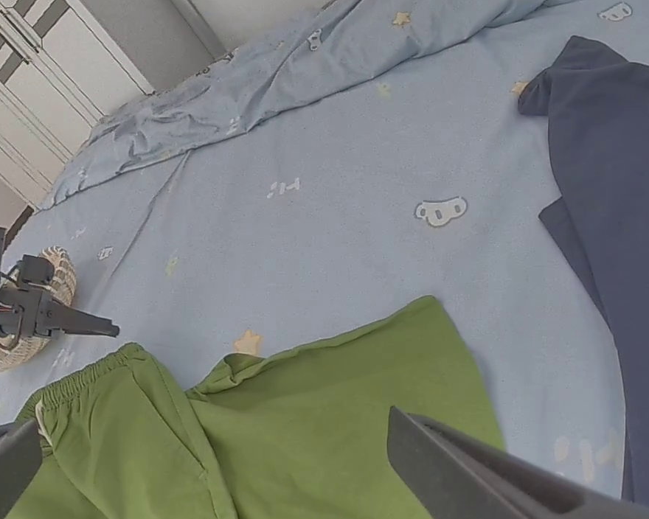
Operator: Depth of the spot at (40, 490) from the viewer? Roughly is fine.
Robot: 30 centimeters
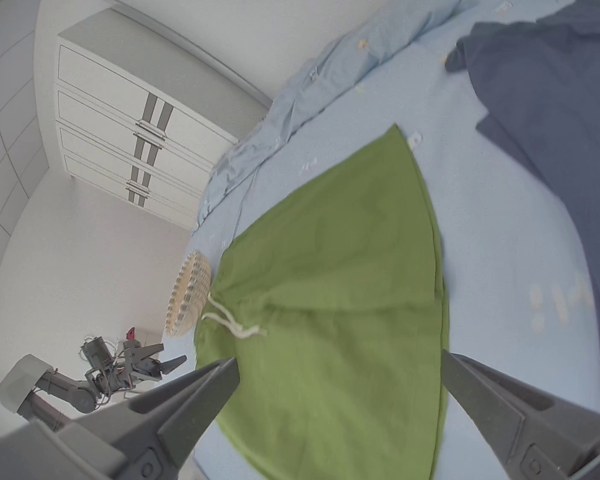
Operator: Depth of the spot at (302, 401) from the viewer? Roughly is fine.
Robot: 21 centimeters
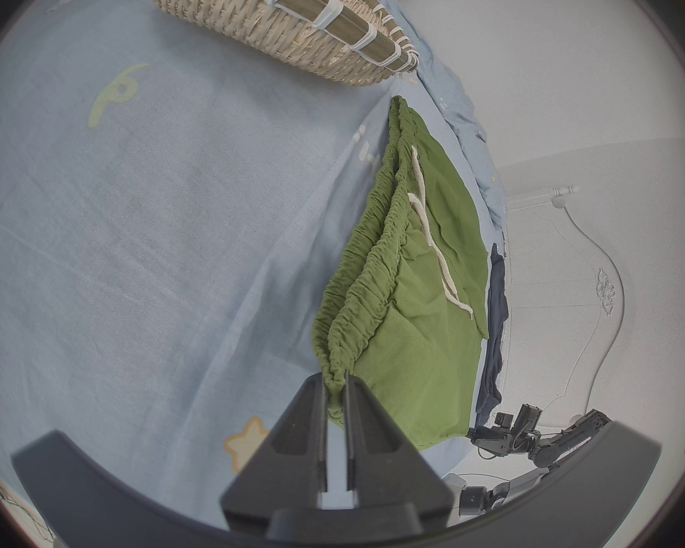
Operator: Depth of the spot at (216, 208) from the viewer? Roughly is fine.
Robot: 9 centimeters
